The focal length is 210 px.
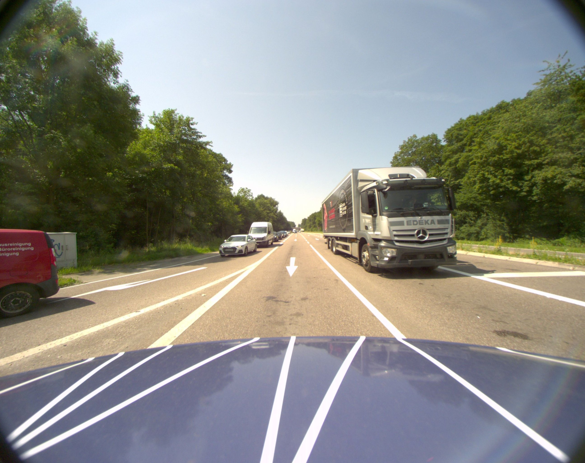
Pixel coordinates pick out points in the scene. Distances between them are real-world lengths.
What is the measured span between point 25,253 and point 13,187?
29.4 feet

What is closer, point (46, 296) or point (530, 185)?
point (46, 296)

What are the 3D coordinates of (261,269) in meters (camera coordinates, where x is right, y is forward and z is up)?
(-1.48, 9.30, -1.59)

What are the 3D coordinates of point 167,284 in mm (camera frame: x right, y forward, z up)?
(-4271, 6976, -1723)

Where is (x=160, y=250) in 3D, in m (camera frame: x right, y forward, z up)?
(-10.00, 15.38, -1.23)

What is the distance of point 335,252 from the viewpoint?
12.7 m

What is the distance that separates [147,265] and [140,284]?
5245 mm

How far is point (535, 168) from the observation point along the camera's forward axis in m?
20.9

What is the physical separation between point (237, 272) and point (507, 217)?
30.6m

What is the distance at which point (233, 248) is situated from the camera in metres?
13.0

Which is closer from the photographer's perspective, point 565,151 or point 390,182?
point 390,182

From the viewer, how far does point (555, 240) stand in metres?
18.9

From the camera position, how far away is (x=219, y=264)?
36.0 ft

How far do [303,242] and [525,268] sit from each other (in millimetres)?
19868

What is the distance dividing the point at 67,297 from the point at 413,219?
10283mm

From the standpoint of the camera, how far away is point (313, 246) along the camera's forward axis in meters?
19.7

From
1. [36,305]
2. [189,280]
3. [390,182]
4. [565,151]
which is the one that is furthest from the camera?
[565,151]

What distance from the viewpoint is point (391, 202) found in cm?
812

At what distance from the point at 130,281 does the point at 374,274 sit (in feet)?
29.5

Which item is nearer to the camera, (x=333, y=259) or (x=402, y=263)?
(x=402, y=263)

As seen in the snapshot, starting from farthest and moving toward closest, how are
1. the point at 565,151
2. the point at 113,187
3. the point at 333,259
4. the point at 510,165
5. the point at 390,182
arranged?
the point at 510,165 > the point at 565,151 > the point at 113,187 > the point at 333,259 > the point at 390,182

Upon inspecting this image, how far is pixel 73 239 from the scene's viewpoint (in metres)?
9.19

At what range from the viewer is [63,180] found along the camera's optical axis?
1127cm
